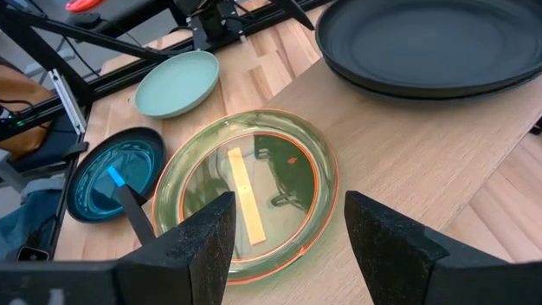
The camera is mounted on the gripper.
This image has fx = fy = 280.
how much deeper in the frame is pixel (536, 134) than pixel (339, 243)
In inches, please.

6

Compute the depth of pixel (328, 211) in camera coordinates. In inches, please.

8

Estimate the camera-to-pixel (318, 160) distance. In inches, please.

9

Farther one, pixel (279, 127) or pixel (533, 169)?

pixel (533, 169)

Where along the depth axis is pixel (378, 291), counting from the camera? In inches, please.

3

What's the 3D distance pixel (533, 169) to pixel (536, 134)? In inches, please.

2

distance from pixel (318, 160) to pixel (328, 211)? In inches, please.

2

